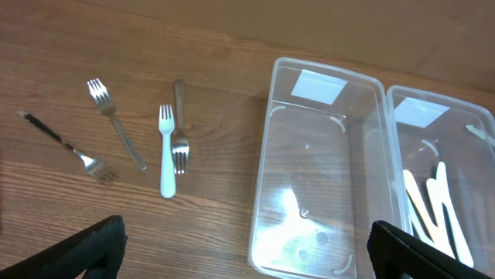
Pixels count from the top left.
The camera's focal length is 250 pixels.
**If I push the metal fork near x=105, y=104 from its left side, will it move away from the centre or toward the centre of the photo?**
toward the centre

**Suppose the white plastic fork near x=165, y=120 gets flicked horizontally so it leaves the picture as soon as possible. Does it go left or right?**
left

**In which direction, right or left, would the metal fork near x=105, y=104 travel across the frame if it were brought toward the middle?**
right

